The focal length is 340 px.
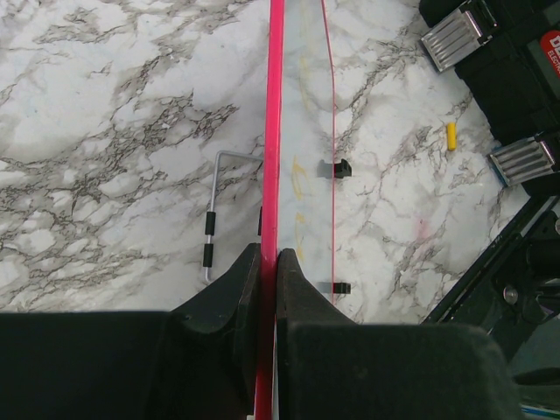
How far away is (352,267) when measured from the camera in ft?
1.463

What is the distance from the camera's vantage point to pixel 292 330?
0.112ft

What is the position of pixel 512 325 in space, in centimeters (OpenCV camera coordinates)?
(35.7, 17.2, 52.6)

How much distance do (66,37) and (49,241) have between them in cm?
22.0

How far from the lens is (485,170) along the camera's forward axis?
561 millimetres

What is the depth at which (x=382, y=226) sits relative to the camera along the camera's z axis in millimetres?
473

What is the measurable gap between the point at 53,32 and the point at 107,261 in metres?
0.249

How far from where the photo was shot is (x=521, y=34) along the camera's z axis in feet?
1.486

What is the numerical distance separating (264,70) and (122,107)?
182mm

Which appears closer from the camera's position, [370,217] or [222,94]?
[222,94]

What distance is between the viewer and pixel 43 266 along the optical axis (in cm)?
32.6

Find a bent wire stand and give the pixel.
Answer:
(210, 225)

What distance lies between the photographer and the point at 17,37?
348 millimetres

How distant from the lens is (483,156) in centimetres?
56.6

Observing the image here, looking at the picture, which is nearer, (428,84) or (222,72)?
(222,72)

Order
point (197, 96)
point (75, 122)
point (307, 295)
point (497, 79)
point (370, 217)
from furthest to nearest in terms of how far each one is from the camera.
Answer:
point (497, 79) > point (370, 217) > point (197, 96) > point (75, 122) > point (307, 295)

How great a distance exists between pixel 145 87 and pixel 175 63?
47 mm

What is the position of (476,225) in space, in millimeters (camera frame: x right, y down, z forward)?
(307, 17, 537)
